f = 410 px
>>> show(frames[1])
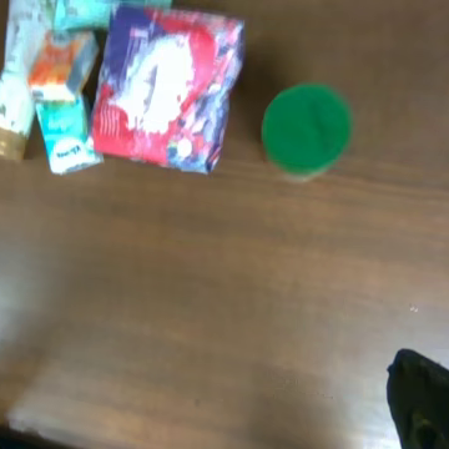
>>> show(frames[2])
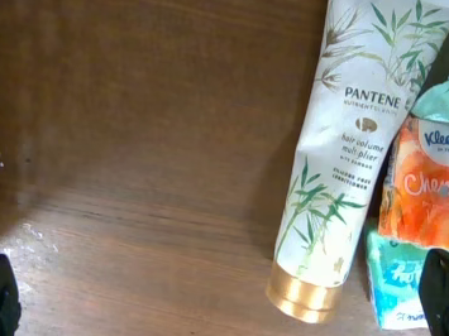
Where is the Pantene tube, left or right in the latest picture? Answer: Right
